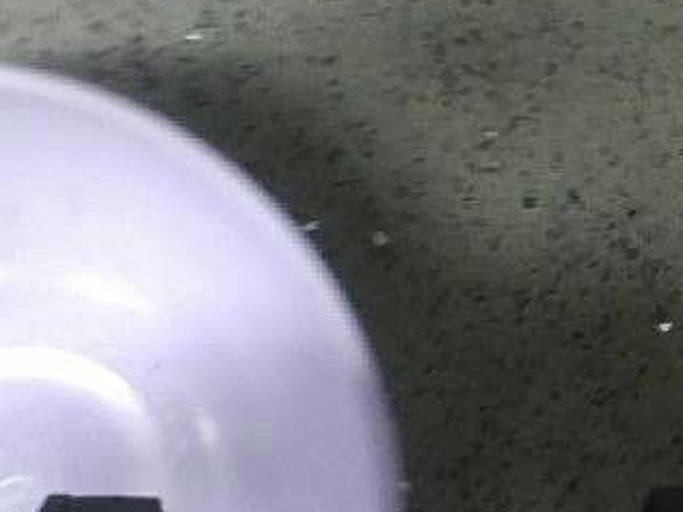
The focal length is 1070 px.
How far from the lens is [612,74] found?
218 mm

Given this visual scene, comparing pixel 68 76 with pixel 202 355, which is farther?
pixel 68 76

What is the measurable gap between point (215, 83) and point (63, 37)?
0.099 feet

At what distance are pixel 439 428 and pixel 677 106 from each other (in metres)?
0.082

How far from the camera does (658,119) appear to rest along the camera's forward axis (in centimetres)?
21.8

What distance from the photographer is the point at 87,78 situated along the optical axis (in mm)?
214

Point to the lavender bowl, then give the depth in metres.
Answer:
[3, 450], 0.196 metres

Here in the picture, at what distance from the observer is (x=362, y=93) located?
0.216m

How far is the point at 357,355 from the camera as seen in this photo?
158mm

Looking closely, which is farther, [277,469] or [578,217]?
[578,217]

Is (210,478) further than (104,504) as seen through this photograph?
Yes

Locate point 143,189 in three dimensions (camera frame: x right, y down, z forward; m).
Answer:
(-0.032, -0.011, 0.174)

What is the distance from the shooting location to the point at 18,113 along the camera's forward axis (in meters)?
0.164

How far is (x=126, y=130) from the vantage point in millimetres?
162

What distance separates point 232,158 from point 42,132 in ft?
0.170

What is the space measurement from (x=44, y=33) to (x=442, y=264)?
9.0 centimetres

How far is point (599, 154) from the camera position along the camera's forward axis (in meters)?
0.217

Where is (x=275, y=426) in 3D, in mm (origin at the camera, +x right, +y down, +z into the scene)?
(-11, 28, 178)
